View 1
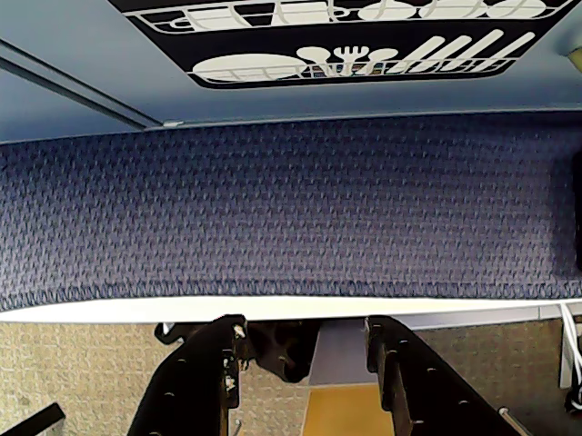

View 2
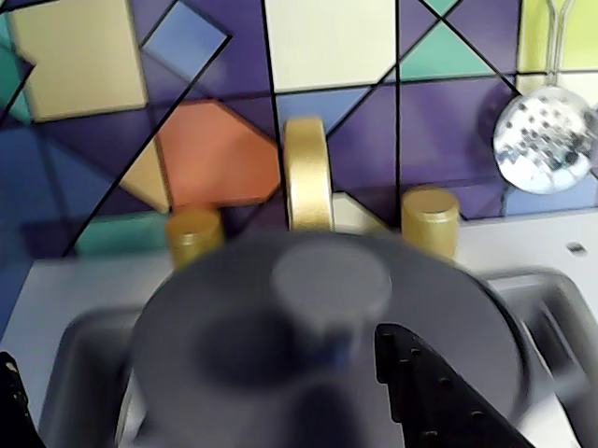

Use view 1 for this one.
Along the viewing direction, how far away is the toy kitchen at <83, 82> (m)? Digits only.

0.235

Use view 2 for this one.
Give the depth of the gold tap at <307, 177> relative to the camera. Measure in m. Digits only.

0.240

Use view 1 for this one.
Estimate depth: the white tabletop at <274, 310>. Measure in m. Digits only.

0.333

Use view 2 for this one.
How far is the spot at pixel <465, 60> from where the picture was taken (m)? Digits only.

0.301

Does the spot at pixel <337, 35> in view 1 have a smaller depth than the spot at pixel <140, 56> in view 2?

Yes

